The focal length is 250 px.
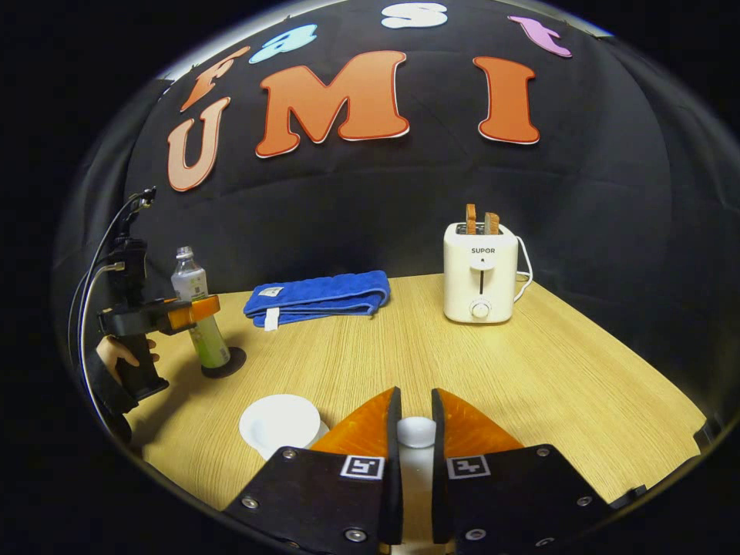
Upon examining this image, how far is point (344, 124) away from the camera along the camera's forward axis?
0.493 meters

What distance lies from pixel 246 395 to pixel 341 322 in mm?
257

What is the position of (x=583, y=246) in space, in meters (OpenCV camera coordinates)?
(0.632, -0.115, 0.534)

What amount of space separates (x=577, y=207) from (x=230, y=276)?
1.099 m

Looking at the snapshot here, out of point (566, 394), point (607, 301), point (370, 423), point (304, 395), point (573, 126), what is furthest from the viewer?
point (607, 301)

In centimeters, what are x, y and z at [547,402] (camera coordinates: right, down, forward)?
(20.0, 16.9, 19.8)

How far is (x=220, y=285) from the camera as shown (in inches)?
28.21

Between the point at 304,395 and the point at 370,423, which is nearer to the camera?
the point at 370,423

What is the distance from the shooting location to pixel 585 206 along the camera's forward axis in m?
0.508

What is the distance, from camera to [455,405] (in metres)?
0.111

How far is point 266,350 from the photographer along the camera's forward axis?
40.9 centimetres

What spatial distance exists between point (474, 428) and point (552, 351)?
309 mm

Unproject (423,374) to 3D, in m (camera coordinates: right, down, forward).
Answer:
(0.069, 0.150, 0.308)

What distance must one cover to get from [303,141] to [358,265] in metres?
0.406

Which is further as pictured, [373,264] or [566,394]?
[373,264]

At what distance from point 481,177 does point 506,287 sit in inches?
13.99

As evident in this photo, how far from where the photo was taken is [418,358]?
0.345 m

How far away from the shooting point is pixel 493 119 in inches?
17.67

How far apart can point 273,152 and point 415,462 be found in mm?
694

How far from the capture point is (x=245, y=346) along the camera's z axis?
423 millimetres

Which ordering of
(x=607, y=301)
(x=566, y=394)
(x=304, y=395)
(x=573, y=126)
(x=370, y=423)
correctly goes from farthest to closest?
(x=607, y=301) → (x=573, y=126) → (x=304, y=395) → (x=566, y=394) → (x=370, y=423)

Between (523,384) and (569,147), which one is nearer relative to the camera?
(523,384)

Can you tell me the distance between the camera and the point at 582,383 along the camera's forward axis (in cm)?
20.3
